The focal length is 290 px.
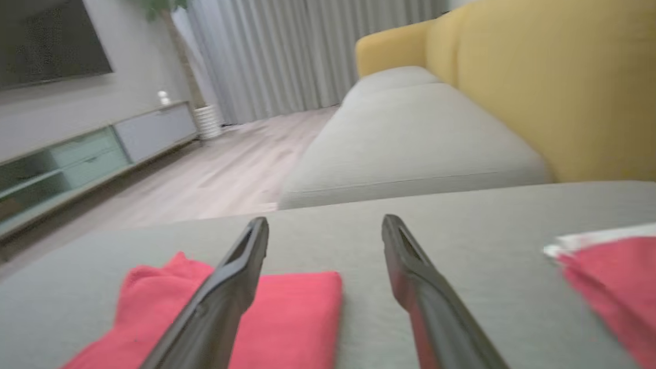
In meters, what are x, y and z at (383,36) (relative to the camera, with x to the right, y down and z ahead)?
(0.471, -1.254, 2.507)

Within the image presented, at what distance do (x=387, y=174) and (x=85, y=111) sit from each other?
2.642 meters

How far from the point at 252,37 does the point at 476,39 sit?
124.43 inches

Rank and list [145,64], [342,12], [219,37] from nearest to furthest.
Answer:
[145,64] < [342,12] < [219,37]

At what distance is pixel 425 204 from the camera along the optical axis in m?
0.380

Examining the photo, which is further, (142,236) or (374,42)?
(374,42)

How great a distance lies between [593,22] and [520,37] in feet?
0.923

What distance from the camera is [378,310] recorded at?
0.226 metres

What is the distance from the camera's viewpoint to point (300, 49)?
3506mm

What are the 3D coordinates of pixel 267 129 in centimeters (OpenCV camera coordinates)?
(-66.4, -60.2, 316.9)

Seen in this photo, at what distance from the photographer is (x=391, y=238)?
0.095 meters

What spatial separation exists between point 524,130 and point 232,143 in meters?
2.629

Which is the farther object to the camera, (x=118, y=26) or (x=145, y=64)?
(x=145, y=64)

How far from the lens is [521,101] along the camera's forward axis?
2.235ft

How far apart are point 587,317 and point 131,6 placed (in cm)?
377.9

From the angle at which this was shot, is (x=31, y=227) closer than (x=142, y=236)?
No

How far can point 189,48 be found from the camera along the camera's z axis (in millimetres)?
3549

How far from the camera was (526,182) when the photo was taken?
0.507 meters

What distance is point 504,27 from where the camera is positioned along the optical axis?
31.04 inches

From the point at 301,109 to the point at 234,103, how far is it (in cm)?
95.5

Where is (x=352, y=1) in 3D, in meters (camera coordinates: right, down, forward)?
(0.261, -1.976, 3.186)

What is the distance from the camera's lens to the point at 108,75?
2427 mm

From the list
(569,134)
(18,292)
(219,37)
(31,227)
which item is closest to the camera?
(18,292)
